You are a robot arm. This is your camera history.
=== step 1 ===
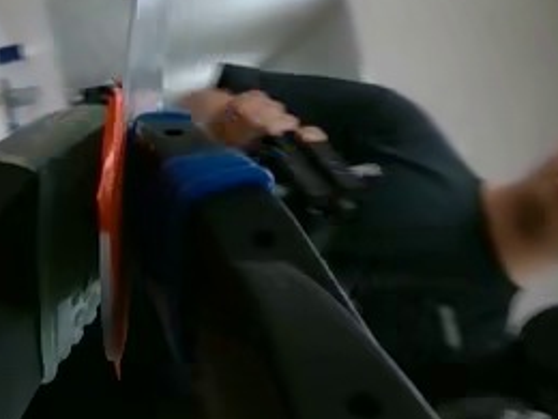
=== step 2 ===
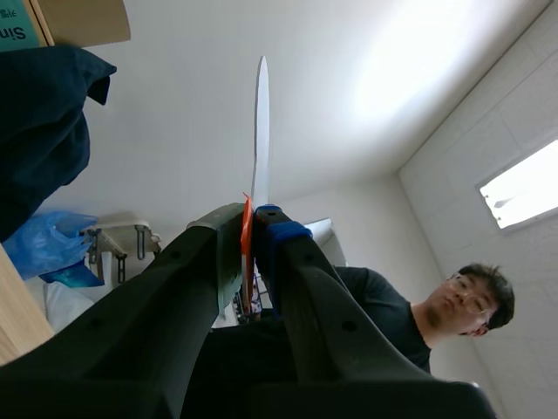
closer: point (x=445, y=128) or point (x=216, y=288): Point (x=216, y=288).
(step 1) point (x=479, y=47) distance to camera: 2.629 m.
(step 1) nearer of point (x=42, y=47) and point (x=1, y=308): Point (x=1, y=308).
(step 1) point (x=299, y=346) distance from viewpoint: 0.075 m.
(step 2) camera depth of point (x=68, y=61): 0.438 m.
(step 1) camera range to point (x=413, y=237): 0.982 m.
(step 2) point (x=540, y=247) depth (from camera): 1.684 m.
